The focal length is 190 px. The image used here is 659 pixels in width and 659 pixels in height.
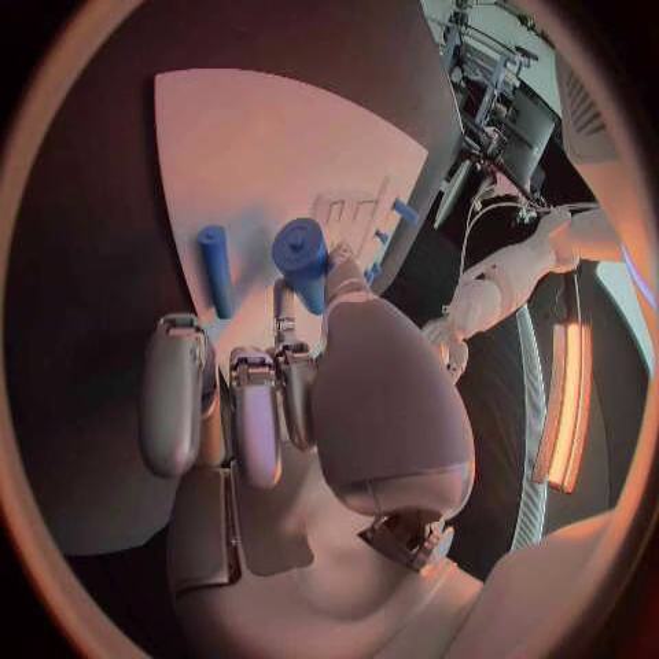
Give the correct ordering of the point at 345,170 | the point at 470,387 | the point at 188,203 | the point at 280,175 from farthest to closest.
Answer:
the point at 470,387 > the point at 345,170 > the point at 280,175 > the point at 188,203

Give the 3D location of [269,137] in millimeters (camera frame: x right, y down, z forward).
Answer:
(-30, -83, 77)

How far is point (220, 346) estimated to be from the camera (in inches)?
5.65

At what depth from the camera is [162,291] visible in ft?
0.27

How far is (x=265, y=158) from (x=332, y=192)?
74 millimetres

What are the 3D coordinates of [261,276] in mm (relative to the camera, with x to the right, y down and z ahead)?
(-50, -34, 140)

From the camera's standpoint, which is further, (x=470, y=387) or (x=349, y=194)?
(x=470, y=387)

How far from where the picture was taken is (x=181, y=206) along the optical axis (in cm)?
6.5

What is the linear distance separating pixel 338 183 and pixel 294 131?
0.210ft

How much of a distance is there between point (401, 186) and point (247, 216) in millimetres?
250

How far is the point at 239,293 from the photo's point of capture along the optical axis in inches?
5.13

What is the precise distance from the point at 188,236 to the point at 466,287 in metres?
0.43

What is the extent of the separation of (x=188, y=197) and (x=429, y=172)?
0.45 m

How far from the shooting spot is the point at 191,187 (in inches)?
2.50

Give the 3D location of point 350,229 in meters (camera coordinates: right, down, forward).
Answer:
(0.027, -0.081, 0.176)

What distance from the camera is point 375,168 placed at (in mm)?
163

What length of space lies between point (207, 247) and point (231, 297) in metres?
0.03

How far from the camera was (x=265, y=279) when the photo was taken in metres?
0.14

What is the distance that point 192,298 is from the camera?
9.8cm

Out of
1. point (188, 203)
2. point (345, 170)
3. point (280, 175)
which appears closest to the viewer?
point (188, 203)

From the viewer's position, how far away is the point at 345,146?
11.8 cm

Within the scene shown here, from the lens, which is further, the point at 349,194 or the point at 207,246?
the point at 349,194
